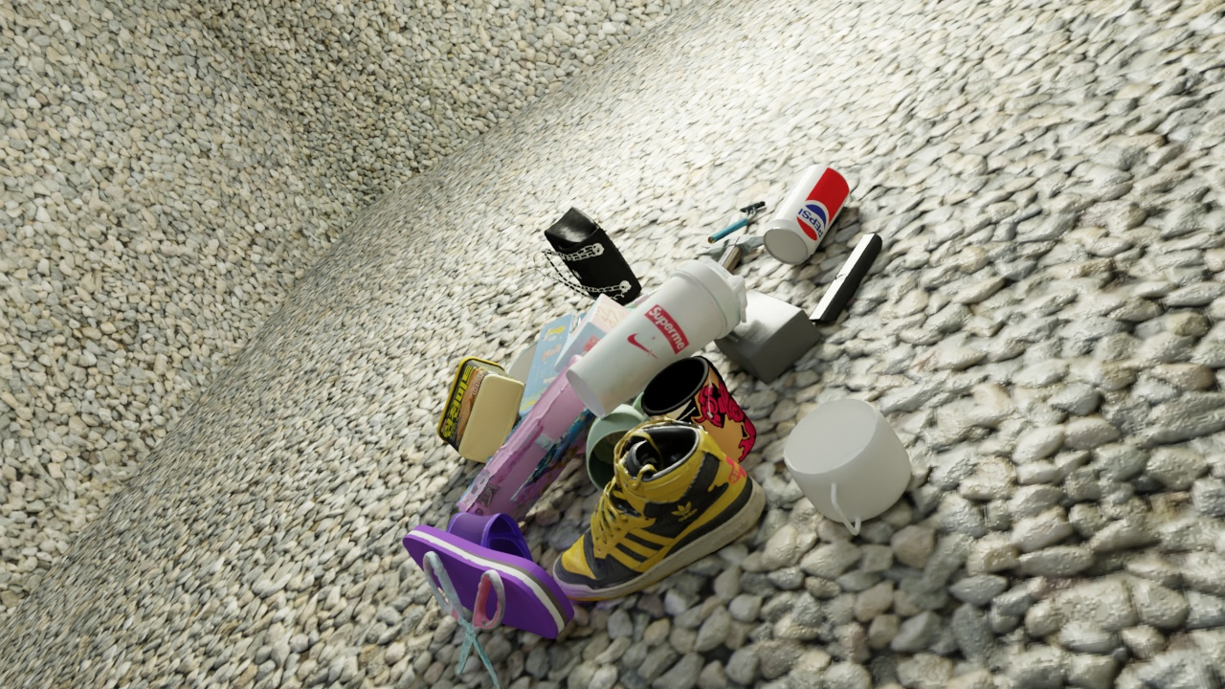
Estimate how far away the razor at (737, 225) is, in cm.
128.8
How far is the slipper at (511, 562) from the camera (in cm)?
93.9
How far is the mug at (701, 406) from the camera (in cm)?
93.1
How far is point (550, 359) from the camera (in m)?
1.18
